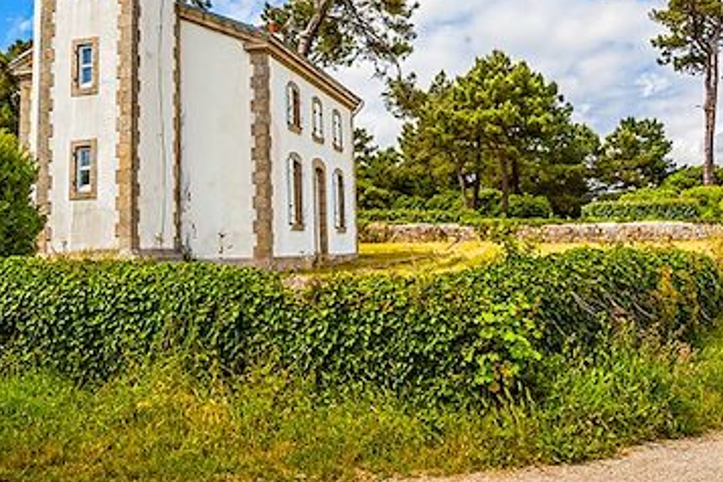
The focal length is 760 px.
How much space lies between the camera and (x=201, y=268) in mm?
8064

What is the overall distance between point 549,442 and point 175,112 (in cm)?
1565

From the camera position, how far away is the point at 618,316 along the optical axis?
7929 mm

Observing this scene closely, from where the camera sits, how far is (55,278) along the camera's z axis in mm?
8284

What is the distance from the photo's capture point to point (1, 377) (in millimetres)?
7893

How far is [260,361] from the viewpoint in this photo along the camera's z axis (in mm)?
7244

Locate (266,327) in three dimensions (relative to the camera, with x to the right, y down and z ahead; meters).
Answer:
(-0.88, 0.76, 7.29)

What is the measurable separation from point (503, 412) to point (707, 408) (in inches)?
79.9

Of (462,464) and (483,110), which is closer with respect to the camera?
(462,464)

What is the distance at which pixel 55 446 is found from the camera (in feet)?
21.5

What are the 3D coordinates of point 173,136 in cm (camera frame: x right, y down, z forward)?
(-488, -276, 1958)

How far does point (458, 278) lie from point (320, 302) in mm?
1302

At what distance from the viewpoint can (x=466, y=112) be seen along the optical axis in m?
39.3

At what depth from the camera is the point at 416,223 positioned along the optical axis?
34.6 m

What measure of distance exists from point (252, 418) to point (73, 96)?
1403cm

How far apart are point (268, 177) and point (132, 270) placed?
1213cm

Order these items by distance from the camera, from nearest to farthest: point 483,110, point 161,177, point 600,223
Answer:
point 161,177 < point 600,223 < point 483,110

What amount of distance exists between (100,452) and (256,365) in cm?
148

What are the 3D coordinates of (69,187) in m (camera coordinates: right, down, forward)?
(-6.95, -1.35, 18.26)

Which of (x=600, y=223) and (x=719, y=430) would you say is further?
(x=600, y=223)

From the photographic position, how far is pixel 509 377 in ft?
22.0

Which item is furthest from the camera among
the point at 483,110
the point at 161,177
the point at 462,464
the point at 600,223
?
the point at 483,110

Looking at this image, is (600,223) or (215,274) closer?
(215,274)
